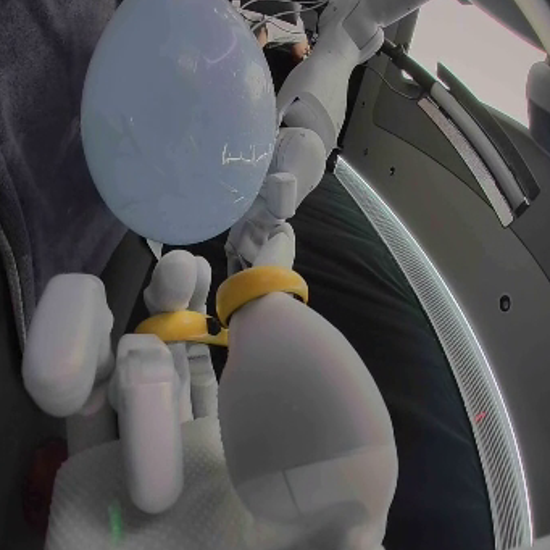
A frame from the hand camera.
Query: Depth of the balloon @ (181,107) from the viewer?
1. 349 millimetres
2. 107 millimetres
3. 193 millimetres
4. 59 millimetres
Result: 2
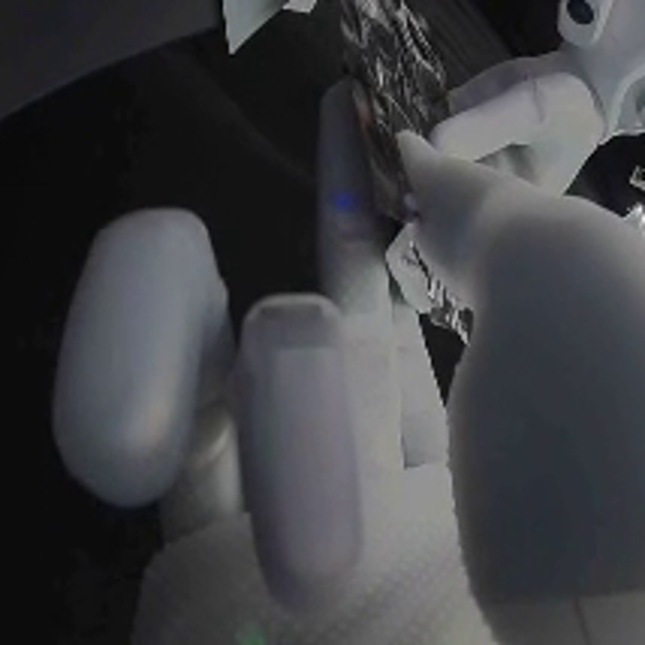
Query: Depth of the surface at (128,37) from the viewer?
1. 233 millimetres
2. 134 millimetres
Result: 1
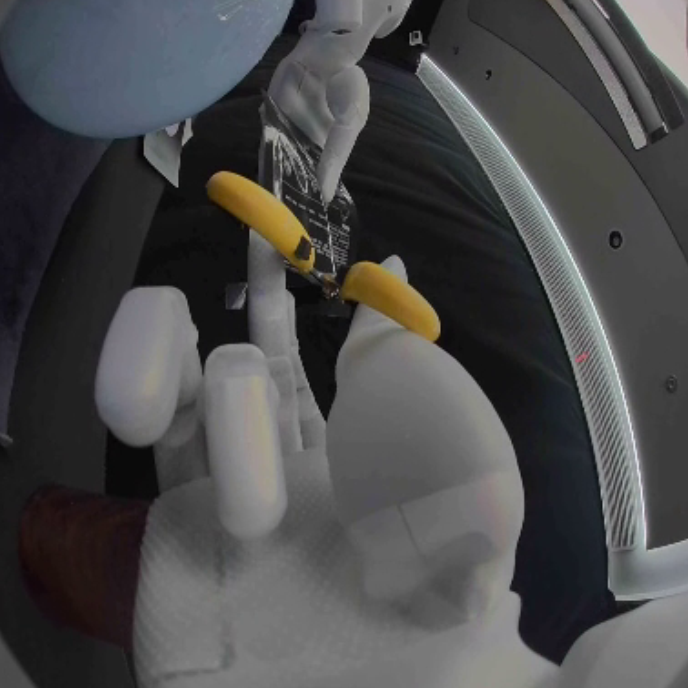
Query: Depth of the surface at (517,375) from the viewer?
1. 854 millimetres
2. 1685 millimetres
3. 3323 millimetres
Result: 1
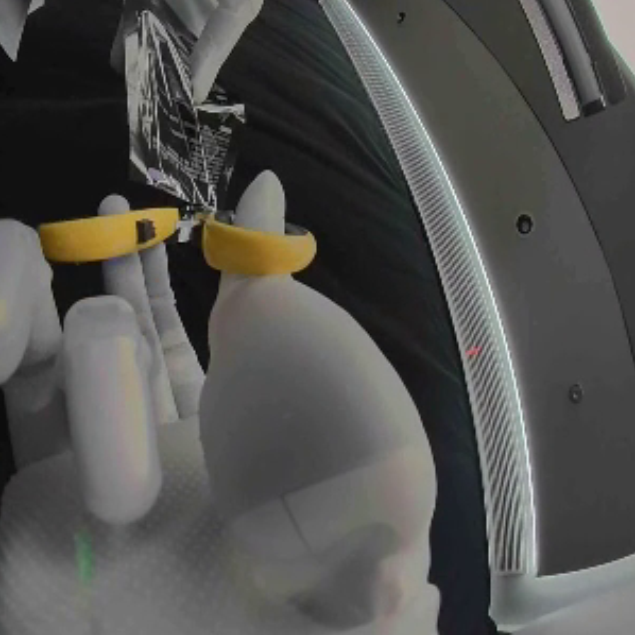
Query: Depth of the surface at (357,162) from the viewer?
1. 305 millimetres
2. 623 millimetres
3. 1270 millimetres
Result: 3
